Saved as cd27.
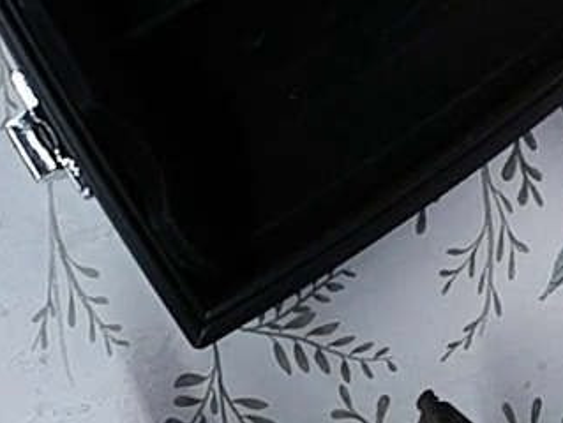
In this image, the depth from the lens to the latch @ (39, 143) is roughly 4 inches.
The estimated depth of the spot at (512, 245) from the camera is 5 inches.
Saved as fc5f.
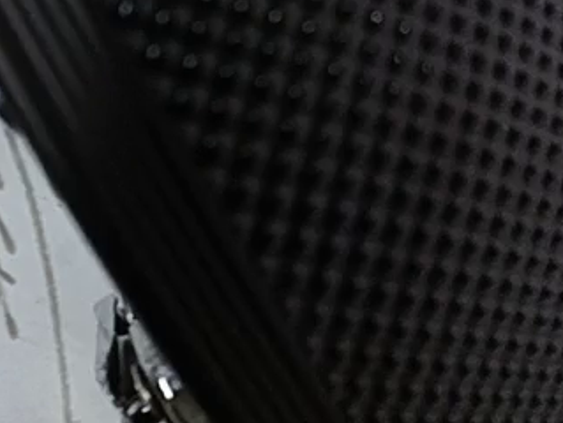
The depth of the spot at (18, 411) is 4 inches.
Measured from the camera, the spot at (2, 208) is 3 inches away.
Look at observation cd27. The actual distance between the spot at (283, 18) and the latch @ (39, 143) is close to 2 inches.
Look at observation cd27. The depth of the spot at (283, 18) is 5 inches.
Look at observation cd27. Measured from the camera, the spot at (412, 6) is 5 inches away.
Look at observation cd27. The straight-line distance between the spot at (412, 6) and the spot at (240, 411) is 4 inches.
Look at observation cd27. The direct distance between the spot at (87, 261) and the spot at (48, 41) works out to 2 inches.
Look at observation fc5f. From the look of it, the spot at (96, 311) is 4 inches from the camera.
